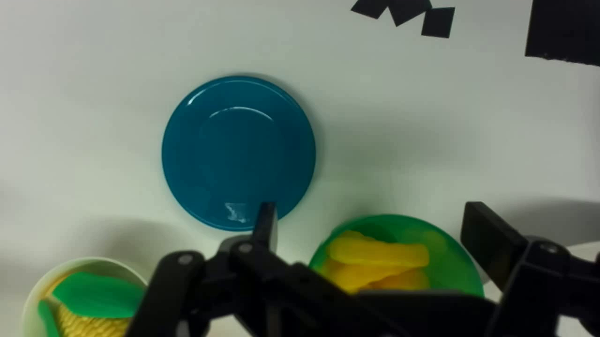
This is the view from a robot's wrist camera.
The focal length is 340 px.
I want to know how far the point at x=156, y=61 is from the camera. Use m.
roughly 0.23 m

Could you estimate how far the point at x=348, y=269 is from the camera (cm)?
roughly 17 cm

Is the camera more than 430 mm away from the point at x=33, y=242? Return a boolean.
false

